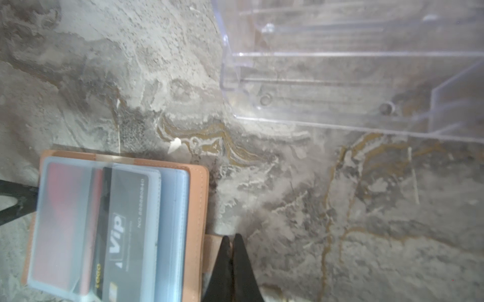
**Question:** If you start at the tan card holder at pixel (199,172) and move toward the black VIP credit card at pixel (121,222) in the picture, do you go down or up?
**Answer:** down

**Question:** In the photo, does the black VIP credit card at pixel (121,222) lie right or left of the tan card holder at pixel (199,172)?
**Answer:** left

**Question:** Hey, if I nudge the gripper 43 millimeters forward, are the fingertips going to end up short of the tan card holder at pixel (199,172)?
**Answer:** no

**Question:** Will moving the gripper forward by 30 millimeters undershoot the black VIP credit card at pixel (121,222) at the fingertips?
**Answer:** no

